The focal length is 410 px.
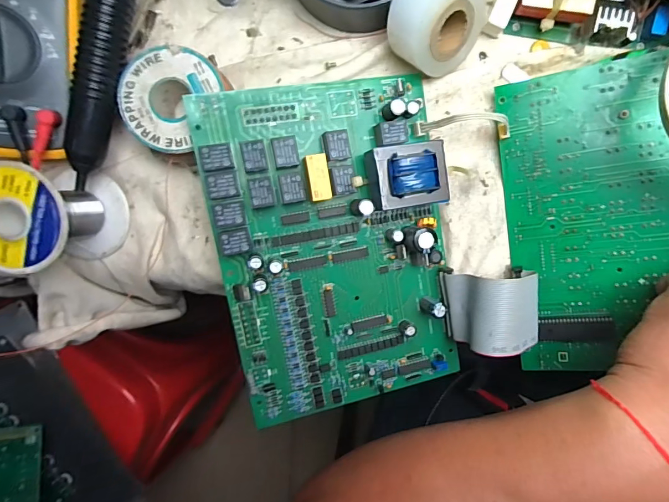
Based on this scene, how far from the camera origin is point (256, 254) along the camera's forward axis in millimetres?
287

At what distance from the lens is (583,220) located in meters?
0.28

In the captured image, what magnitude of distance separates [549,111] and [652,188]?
0.280 ft

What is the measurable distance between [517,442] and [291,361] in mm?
156

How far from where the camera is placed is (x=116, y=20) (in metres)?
0.27

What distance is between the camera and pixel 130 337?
23.66 inches

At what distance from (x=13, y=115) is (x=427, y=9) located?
0.871 ft

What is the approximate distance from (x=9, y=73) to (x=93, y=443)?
1.389 ft

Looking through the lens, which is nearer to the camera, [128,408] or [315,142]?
[315,142]

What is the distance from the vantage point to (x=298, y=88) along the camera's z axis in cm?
27.9

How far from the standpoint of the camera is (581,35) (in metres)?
0.28

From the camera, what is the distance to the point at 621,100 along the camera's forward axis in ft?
0.84

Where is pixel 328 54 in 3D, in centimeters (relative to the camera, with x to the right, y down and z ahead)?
(-0.3, -14.3, 30.4)

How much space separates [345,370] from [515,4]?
283 millimetres

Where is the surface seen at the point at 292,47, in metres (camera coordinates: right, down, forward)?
(-0.029, -0.148, 0.308)

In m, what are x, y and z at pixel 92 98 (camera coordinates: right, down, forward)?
(-0.150, -0.096, 0.280)

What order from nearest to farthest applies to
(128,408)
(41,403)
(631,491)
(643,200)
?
(631,491), (643,200), (41,403), (128,408)

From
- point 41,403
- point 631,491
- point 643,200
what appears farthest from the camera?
point 41,403

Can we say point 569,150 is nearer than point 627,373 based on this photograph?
No

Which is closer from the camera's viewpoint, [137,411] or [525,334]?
[525,334]

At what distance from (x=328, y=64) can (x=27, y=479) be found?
1.588 ft

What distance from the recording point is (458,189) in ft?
0.98

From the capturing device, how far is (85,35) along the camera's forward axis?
27.3 cm
